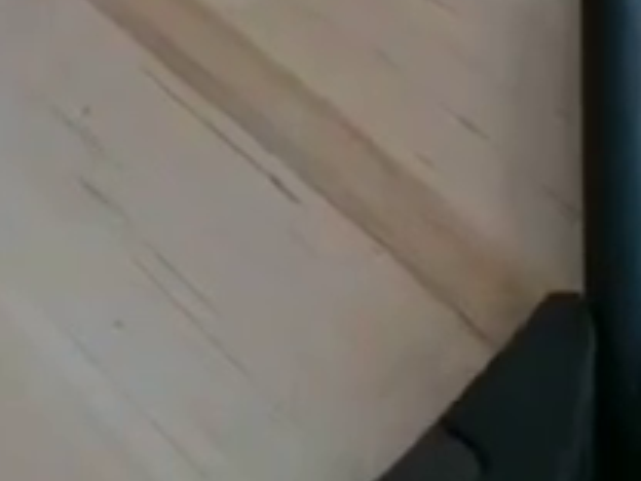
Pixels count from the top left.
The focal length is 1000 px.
How far back from the lens is the thin dark pen seen at <614, 103>? No need to be exact. Write numbers in words.
twelve centimetres
What depth would a depth sensor at the camera report for point <556, 50>? No need to be exact. Write numbers in words.
thirteen centimetres
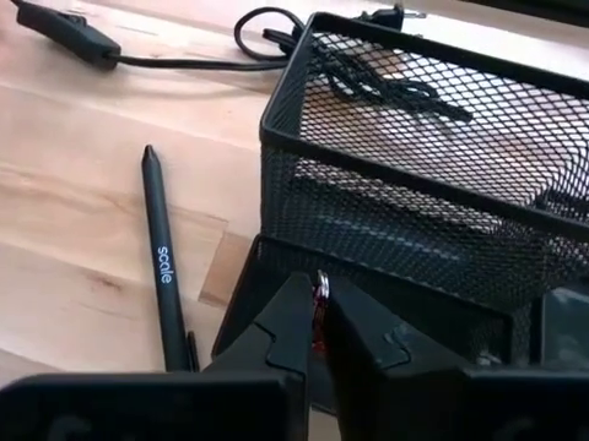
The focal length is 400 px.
How far back from the lens is the dark pen seen at <161, 265>? No need to be exact. Write numbers in words.
eighteen centimetres
What depth would a depth sensor at the camera report for point <84, 56>? No need to be exact. Write numbers in words.
twenty-four centimetres
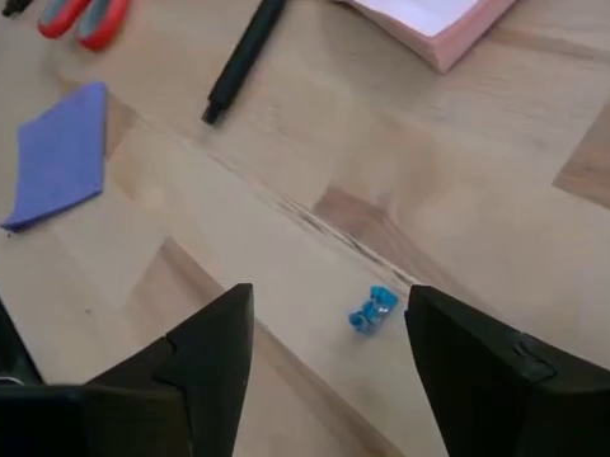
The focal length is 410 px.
How far back from the lens is the small blue binder clip seen at <372, 309>? No need to be exact. Write numbers in words.
thirteen centimetres
What depth would a depth sensor at the camera report for point <275, 126>? No need to be exact. Write numbers in words.
eighteen centimetres
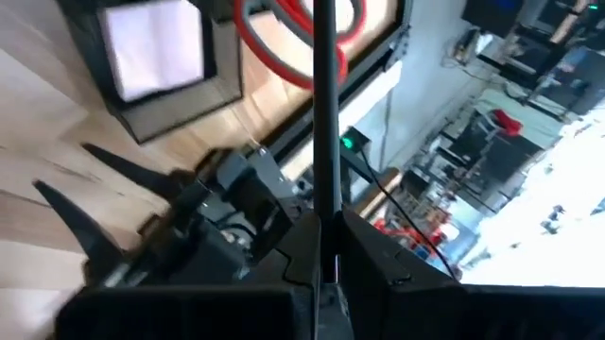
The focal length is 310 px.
How far back from the lens is the thin dark pen seen at <322, 112>? No need to be exact. Write numbers in words.
eleven centimetres
What depth would a depth sensor at the camera report for point <509, 72>? No need to be exact. Write numbers in words.
three hundred thirty-four centimetres
